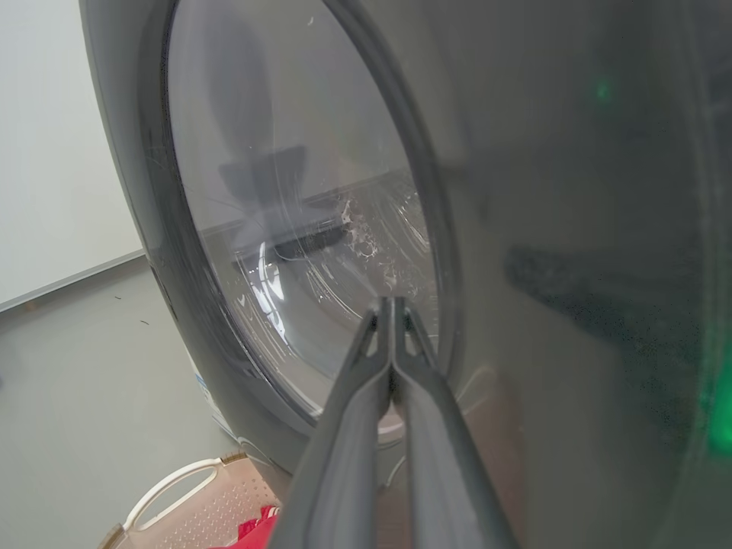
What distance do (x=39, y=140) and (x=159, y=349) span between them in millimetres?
470

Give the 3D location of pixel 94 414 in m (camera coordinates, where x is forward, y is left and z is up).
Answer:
(0.638, 0.464, -0.239)

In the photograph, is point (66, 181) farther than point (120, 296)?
No

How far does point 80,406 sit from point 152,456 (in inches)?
7.55

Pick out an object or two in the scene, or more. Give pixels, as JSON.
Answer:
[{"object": "washing machine door", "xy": [575, 191]}]

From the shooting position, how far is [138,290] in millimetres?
950

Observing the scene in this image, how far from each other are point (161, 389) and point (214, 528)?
0.321 meters

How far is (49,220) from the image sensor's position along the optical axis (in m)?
0.792

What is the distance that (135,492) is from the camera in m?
0.529

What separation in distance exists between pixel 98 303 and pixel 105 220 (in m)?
0.200

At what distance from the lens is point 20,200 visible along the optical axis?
0.728 meters

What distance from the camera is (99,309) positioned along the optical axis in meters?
0.881

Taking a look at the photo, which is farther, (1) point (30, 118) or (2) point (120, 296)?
(2) point (120, 296)

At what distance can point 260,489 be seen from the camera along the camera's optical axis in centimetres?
46.1

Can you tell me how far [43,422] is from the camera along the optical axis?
62.0cm

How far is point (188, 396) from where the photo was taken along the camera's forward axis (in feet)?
2.227

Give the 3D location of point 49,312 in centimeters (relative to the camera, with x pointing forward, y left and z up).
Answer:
(87.1, 73.8, -8.8)
